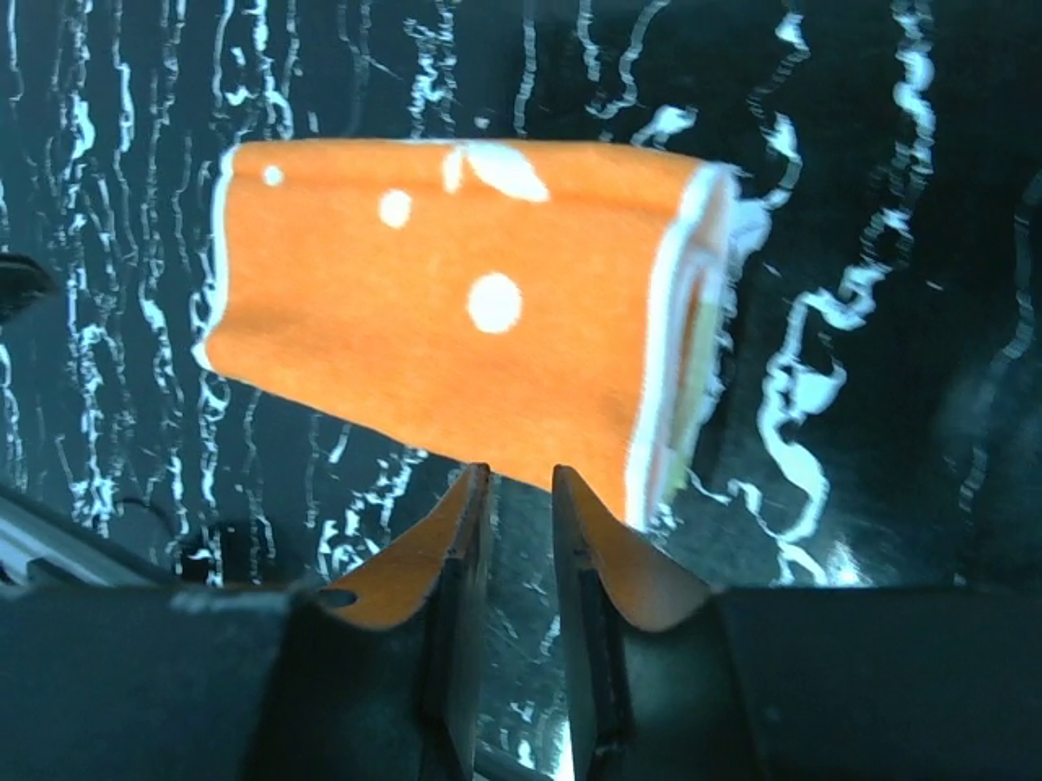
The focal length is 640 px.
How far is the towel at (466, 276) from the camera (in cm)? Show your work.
Actual size ≈ 12.7 cm
Edge pixels: (441, 455), (485, 142)
Size in the image = √((485 − 441)² + (455 − 142)²) = 316 px
Depth = focal length × actual size ÷ size in the image = 640 × 12.7 ÷ 316 = 25.7 cm
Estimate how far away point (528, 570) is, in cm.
28.6
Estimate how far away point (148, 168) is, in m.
0.39
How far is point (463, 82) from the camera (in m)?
0.27
